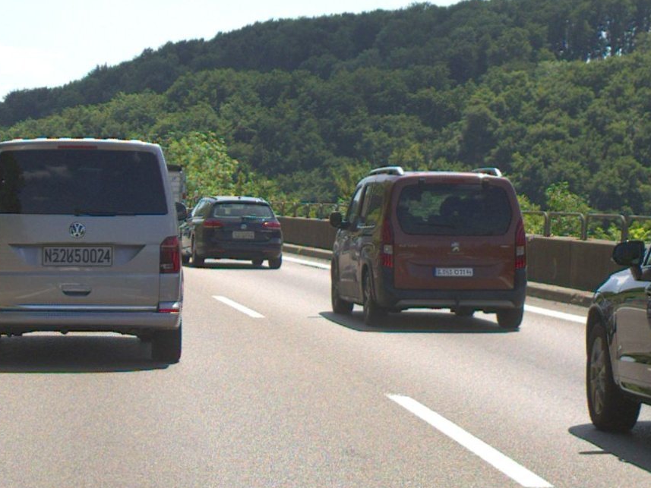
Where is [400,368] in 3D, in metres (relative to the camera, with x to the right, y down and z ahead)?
(0.64, 1.06, 22.41)

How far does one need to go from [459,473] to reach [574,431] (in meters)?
2.84

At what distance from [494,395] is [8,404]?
388 centimetres

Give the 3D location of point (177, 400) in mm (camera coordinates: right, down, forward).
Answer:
(-1073, 1125, 18853)

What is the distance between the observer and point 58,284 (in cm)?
2134

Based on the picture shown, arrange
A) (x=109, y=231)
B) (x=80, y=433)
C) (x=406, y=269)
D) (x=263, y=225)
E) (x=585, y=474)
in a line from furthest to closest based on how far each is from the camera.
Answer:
(x=263, y=225) > (x=406, y=269) > (x=109, y=231) > (x=80, y=433) > (x=585, y=474)

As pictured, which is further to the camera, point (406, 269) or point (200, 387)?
point (406, 269)

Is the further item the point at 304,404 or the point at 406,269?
the point at 406,269

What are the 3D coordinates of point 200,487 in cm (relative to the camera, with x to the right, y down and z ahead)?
(-65, 125, 1348)

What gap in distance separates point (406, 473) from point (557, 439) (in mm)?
2367

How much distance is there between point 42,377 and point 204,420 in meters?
3.71

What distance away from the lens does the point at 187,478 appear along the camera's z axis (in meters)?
13.7

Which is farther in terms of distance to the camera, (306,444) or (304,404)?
(304,404)

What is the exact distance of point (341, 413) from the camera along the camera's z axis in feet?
59.0

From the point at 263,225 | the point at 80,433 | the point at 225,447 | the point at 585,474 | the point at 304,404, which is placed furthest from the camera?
the point at 263,225

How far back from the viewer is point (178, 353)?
2202 cm

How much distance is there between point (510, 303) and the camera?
94.8 feet

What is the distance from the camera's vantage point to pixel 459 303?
2878cm

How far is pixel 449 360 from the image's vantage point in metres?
23.8

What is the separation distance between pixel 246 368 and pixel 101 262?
1539 mm

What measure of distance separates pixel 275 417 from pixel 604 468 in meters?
3.33

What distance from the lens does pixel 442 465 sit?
48.2 feet

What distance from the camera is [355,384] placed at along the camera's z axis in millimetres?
20691
